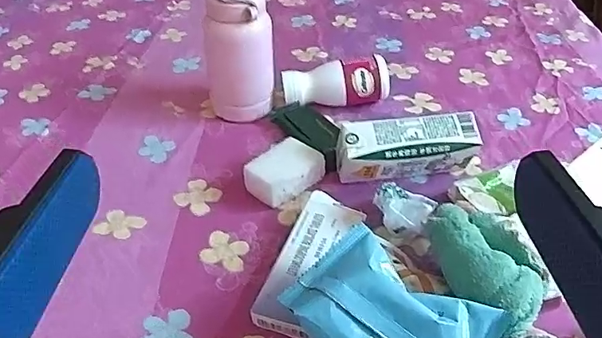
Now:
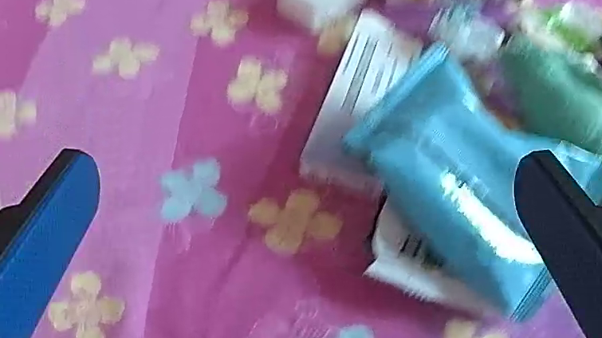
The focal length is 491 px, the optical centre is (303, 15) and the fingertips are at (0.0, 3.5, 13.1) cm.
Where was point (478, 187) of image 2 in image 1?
[381, 336]
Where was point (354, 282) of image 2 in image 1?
out of view
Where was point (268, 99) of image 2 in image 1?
[232, 263]
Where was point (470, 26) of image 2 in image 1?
[404, 199]
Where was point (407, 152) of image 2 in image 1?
[323, 310]
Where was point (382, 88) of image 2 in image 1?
[320, 257]
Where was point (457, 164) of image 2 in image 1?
[362, 319]
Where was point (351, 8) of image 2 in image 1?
[306, 186]
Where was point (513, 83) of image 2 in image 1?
[436, 246]
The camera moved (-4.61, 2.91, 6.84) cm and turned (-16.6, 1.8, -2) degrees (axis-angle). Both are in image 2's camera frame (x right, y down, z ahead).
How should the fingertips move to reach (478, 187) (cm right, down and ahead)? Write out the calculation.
In image 1: (381, 336)
Lens distortion: large, but it mostly cancels out here
With the camera's turn undone = (381, 336) rotated by (16.6, -1.8, 2) degrees = (349, 162)
Parallax in x = 349 - 478 = -129 px
Pixels from centre = 349 - 303 = 46 px
Depth = (focal length * move right - pixels from centre * move ahead) / parallax = (491 * (-4.61) - 46 * 6.84) / (-129) = (-2263.51 - 314.64) / (-129) = -2578.15 / (-129) = 20.0 cm
Right of the camera ~ 7.8 cm
Down from the camera ~ 7.7 cm
Offset = (right, down, depth) - fingertips = (7.8, 7.7, 20.0) - (0.0, 3.5, 13.1) = (7.8, 4.2, 6.9) cm
Would the fingertips close on that exact spot? no
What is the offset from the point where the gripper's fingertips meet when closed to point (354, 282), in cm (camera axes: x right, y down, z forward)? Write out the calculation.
In image 1: out of view, so can't triangulate
Depth ~ 20.7 cm
Right of the camera ~ 2.4 cm
Down from the camera ~ 12.7 cm
Offset = (right, down, depth) - fingertips = (2.4, 12.7, 20.7) - (0.0, 3.5, 13.1) = (2.4, 9.2, 7.6) cm
Would the fingertips close on that exact spot? no
